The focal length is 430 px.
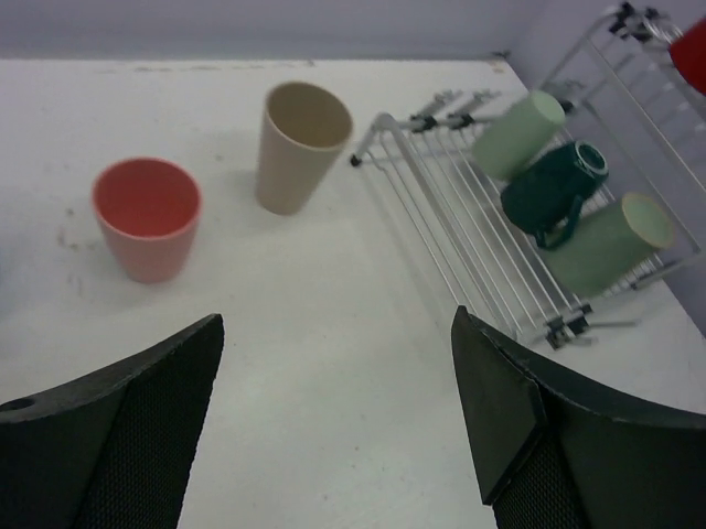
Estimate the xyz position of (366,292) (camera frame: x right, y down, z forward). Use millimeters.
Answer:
(8, 28, 489)

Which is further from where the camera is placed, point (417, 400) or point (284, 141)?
point (417, 400)

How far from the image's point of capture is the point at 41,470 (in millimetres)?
66

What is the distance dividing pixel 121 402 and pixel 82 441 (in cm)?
1.3

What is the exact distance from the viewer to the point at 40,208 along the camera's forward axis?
0.399m

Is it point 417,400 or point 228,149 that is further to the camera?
point 228,149

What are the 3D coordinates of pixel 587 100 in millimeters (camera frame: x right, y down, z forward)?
(376, -276, 704)

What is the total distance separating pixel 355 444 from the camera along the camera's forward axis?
1.334ft

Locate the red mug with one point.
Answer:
(692, 50)

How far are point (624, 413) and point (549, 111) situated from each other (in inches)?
21.44

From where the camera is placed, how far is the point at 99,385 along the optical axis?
88 mm

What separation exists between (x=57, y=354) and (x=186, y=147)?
10.09 inches

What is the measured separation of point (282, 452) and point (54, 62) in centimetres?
49.1

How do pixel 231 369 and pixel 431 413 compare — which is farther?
pixel 431 413

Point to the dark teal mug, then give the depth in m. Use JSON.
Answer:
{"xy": [552, 198], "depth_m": 0.514}

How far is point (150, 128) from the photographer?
1.585 feet

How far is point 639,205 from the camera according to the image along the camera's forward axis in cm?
49.2

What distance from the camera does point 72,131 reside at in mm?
447

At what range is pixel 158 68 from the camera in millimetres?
527
